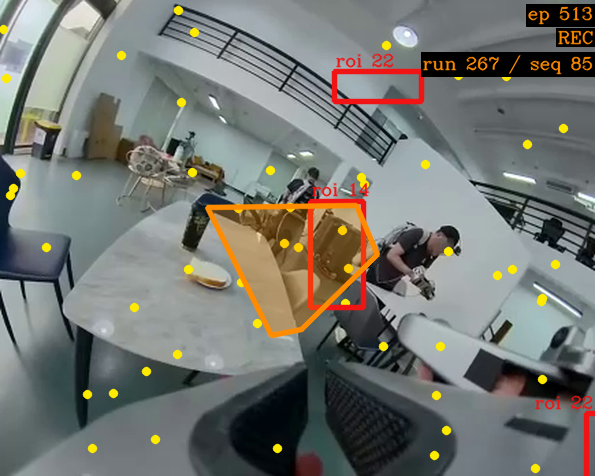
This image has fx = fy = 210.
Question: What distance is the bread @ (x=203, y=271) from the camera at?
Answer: 0.68 metres

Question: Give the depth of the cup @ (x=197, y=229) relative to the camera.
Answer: 0.75 metres

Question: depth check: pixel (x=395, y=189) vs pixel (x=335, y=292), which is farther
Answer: pixel (x=395, y=189)

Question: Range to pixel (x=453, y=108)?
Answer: 4.39 metres

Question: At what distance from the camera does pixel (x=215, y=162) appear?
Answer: 6.58 metres

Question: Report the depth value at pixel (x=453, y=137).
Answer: 4.77 metres

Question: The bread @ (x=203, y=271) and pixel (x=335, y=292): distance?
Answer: 2.94 metres

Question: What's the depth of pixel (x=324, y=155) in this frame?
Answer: 5.29 metres

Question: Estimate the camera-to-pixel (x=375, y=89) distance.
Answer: 4.26 metres

